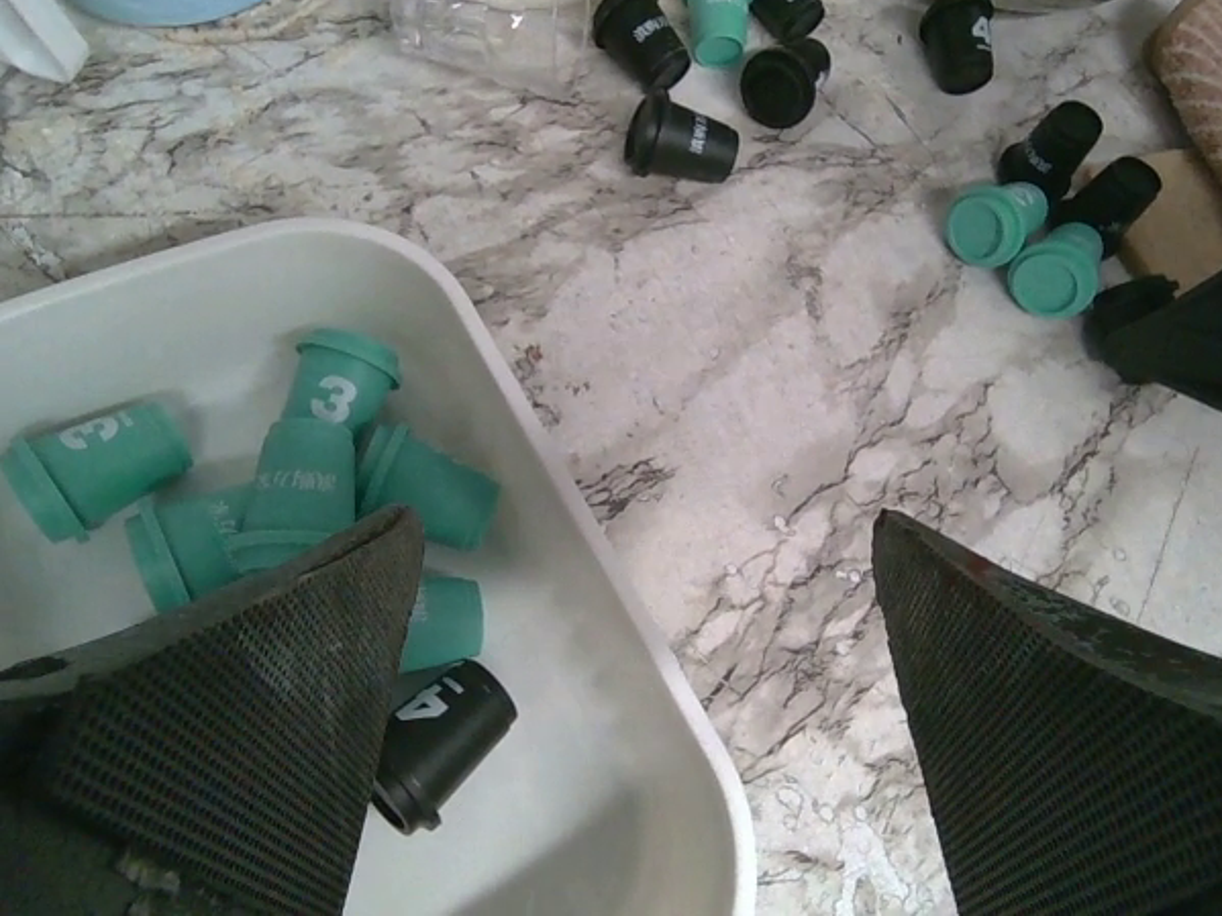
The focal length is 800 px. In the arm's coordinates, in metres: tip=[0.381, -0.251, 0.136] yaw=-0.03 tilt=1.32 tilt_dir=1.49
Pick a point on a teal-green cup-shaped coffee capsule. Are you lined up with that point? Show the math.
Teal-green cup-shaped coffee capsule: pixel (74, 476)
Where the gripper would land, going straight down: (555, 646)
Offset right in the image ~ -0.144 m
Offset up in the image ~ 0.038 m
Image right, in the arm's axes = (cos(yaw), sin(yaw)) = (cos(-0.03), sin(-0.03)) = (1.000, -0.030)
Image up, in the arm's axes = (-sin(yaw), cos(yaw)) = (0.030, 1.000)
Move = offset right * image right + offset up * image up = -0.144 * (1.000, -0.030) + 0.038 * (0.030, 1.000) = (-0.143, 0.042) m
Target = tip + move = (0.381, -0.251) + (-0.143, 0.042) = (0.238, -0.209) m
Length of the move = sqrt((-0.143)**2 + 0.042**2) = 0.149 m
Lined up (within 0.02 m)? 0.149 >= 0.02, so no
